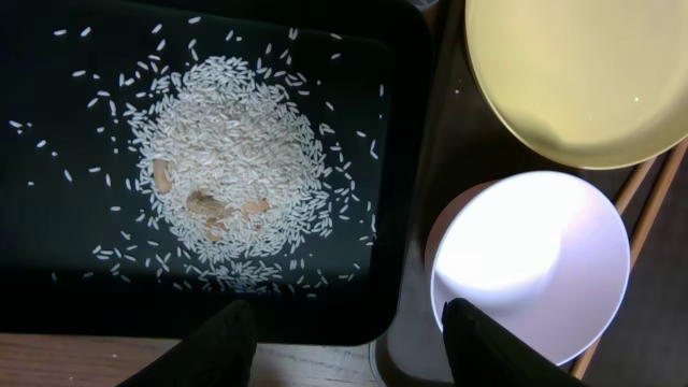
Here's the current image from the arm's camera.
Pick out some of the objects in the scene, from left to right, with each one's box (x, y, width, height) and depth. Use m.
- black tray: [0, 0, 431, 345], 0.209 m
- white rice pile: [129, 57, 203, 210], 0.195 m
- white bowl: [425, 171, 205, 193], 0.240 m
- yellow bowl: [465, 0, 223, 169], 0.229 m

